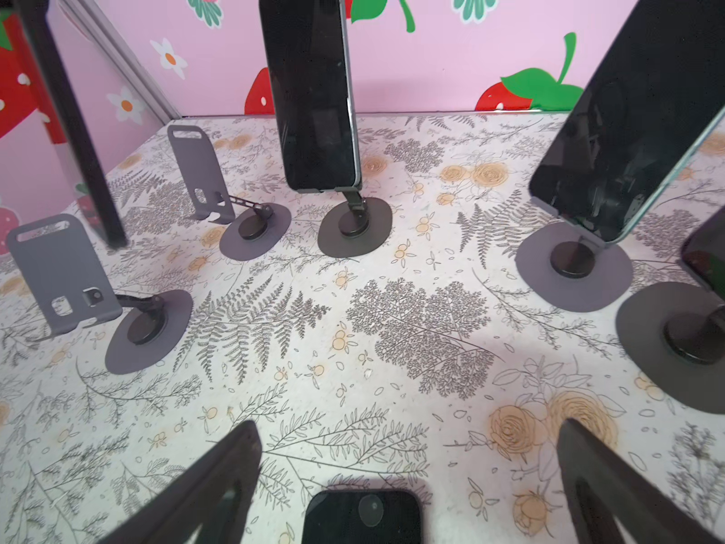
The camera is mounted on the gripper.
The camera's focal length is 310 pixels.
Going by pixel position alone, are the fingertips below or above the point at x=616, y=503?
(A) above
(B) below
A

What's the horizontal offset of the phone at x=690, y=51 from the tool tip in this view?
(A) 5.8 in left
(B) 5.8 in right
B

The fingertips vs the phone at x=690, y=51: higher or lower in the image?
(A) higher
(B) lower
B

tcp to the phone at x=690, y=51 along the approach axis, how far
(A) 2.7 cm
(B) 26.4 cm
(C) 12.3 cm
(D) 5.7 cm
C

